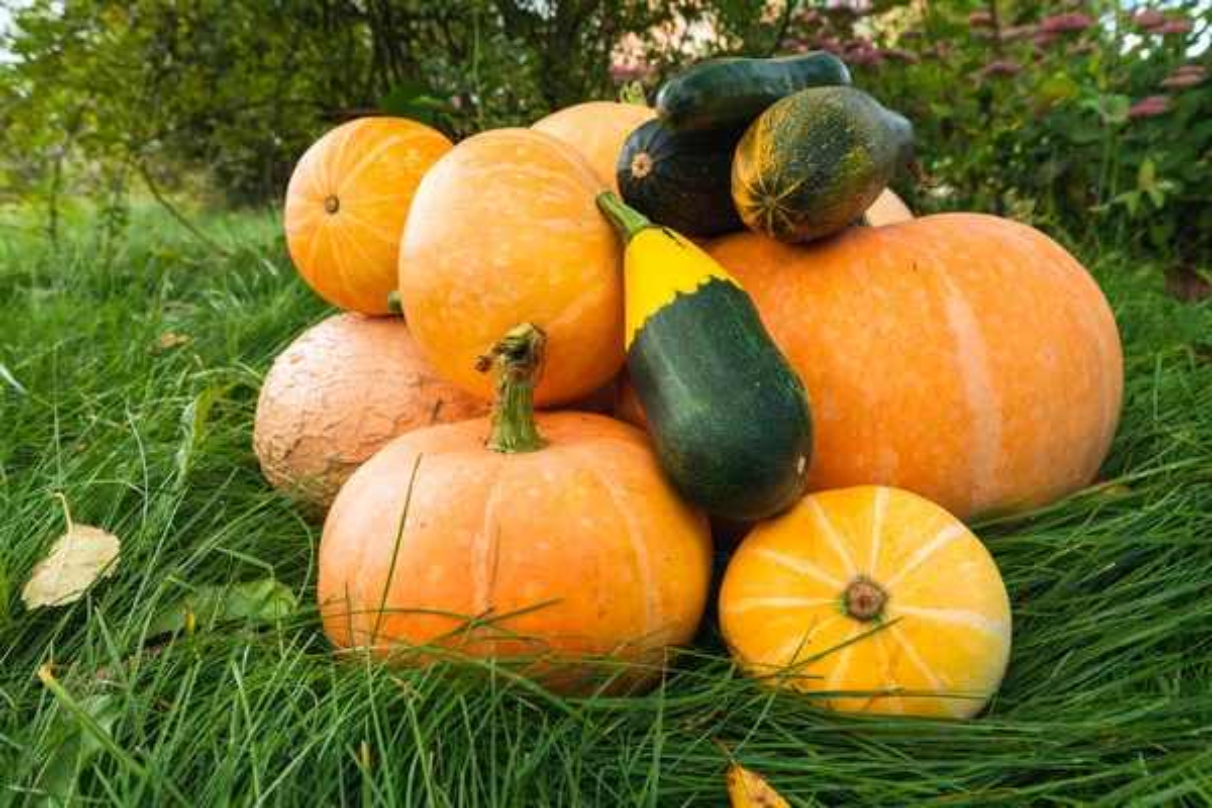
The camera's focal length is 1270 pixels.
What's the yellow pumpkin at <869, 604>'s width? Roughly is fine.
8 inches
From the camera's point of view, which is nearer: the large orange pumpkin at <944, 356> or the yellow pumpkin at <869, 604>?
the yellow pumpkin
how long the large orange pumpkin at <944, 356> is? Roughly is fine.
14 inches
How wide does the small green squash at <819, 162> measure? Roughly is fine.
4 inches
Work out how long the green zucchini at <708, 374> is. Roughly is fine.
11 inches
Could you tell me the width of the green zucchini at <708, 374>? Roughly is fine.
4 inches
